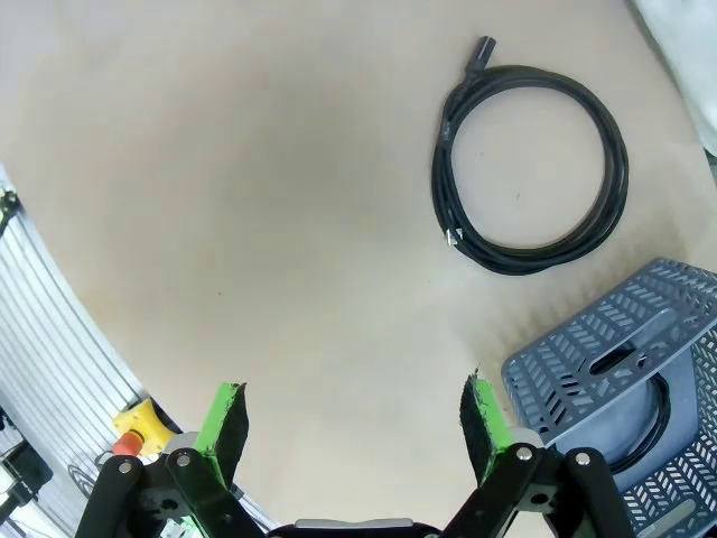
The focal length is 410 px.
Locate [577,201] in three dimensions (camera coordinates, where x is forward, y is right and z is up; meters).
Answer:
(0.296, 0.181, 0.063)

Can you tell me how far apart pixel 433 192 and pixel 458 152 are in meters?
0.04

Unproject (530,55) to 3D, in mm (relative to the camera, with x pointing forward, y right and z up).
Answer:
(265, 136, 175)

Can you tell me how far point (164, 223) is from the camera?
0.32 metres

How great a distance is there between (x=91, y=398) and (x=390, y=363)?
1.756ft

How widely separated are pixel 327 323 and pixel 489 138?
0.20 m

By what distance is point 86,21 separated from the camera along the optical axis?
263mm

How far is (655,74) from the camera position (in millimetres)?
256

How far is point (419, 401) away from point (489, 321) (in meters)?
0.10

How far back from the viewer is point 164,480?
0.304ft

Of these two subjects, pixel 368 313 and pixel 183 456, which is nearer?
pixel 183 456

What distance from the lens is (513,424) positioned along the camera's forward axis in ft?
1.16

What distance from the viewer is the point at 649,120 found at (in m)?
0.27

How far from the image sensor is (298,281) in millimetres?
327

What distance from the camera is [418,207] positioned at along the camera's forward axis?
0.30 m

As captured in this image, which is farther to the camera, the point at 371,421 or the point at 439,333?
the point at 371,421

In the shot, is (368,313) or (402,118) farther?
(368,313)

